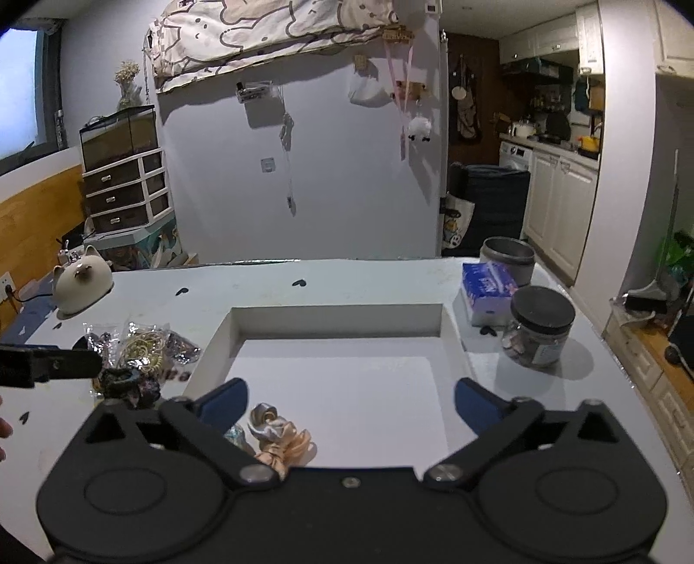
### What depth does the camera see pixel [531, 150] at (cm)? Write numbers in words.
Two hundred twelve centimetres

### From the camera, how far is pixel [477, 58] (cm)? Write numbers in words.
Two hundred thirty-five centimetres

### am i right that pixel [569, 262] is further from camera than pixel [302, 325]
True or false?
True

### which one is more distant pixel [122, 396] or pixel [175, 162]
Pixel [175, 162]

